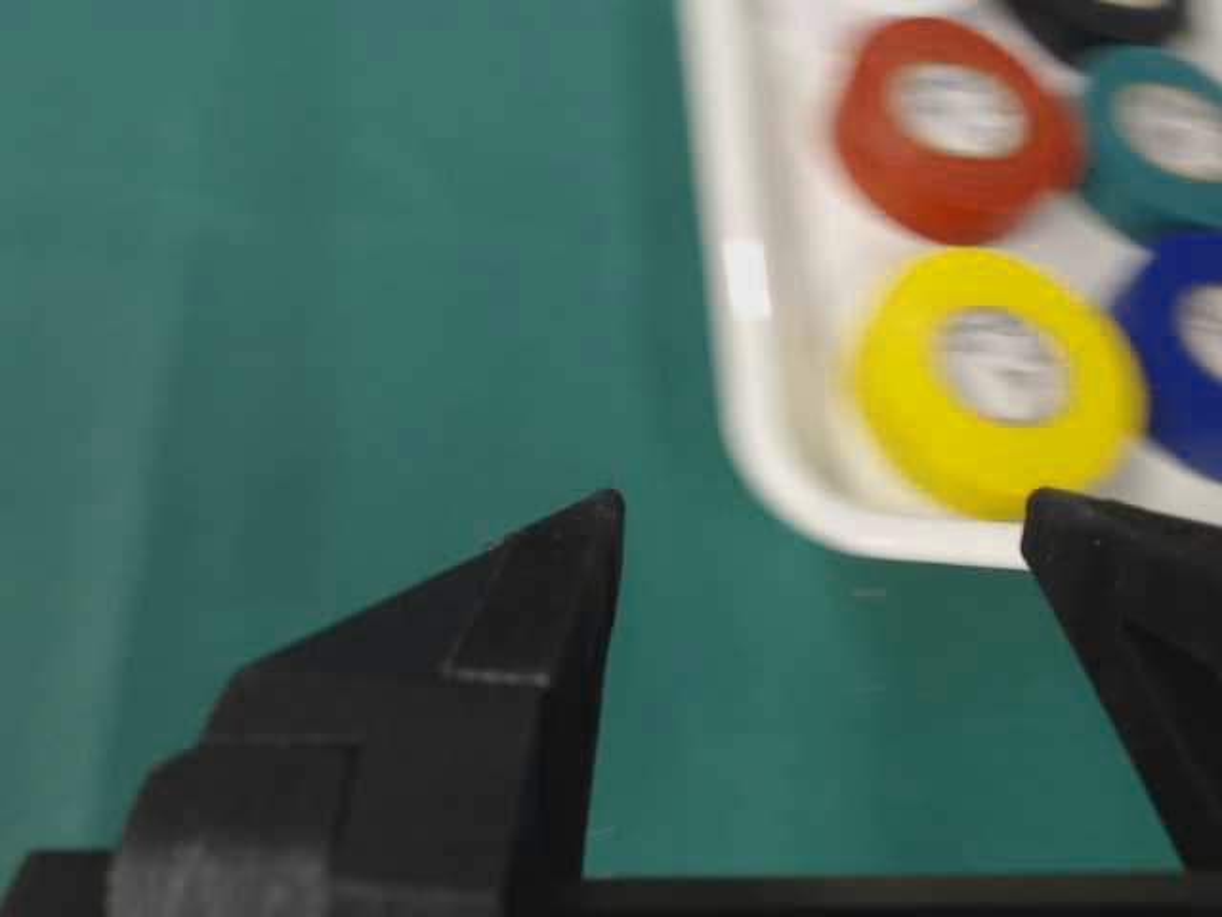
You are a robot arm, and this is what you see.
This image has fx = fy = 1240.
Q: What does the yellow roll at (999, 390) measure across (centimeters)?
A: Approx. 7.2 centimetres.
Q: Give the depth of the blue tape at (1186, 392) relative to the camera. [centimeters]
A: Approx. 33.8 centimetres.
